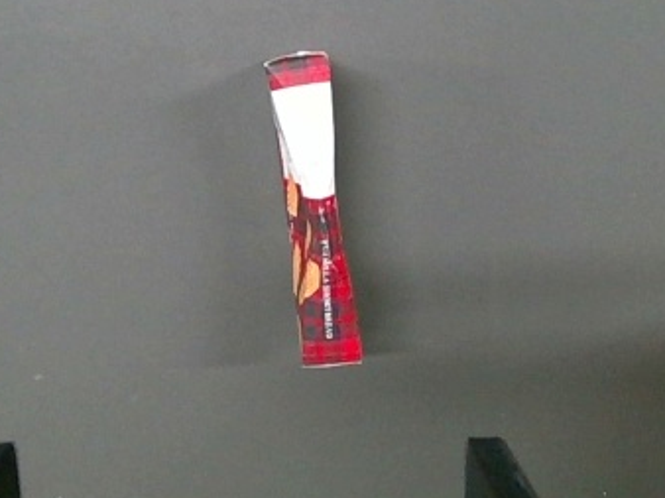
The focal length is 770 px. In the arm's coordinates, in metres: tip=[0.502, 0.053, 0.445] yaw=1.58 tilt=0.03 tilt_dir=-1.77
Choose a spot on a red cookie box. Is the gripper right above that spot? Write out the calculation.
Red cookie box: at (317, 213)
Where the gripper would land: (288, 198)
Error right in the image ≈ 0.019 m
Error up in the image ≈ -0.009 m
Image right, in the arm's axes = (cos(yaw), sin(yaw)) = (cos(1.58), sin(1.58)) = (-0.009, 1.000)
Image up, in the arm's axes = (-sin(yaw), cos(yaw)) = (-1.000, -0.009)
Move = error right · image right + error up · image up = 0.019 · (-0.009, 1.000) + (-0.009) · (-1.000, -0.009) = (0.009, 0.019) m
Target = tip + move = (0.502, 0.053) + (0.009, 0.019) = (0.511, 0.072) m
Length of the move = √(0.009² + 0.019²) = 0.021 m
Lined up (within 0.02 m)? 0.021 ≥ 0.02, so no
